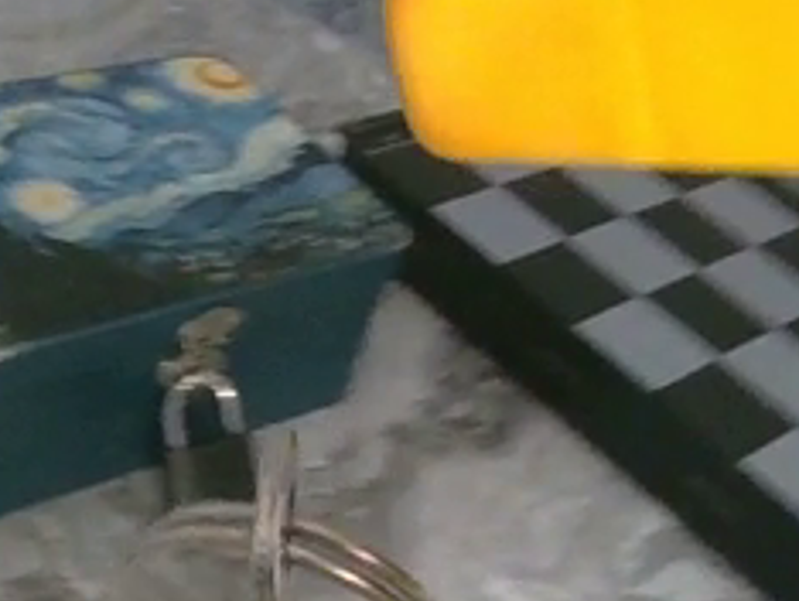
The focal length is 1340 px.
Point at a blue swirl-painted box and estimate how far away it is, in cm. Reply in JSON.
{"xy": [22, 237], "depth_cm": 41.2}
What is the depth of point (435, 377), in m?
0.521
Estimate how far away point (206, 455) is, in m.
0.432
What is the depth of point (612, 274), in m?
0.525
